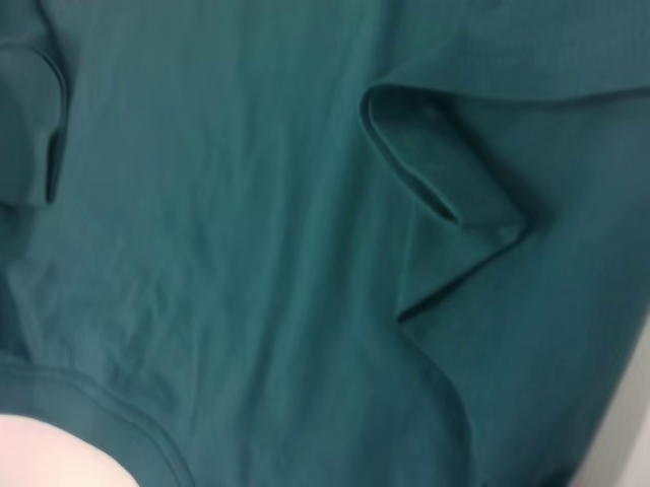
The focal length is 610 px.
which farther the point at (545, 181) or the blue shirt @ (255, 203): blue shirt @ (255, 203)
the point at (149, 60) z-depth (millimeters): 340
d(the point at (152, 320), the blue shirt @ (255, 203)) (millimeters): 79
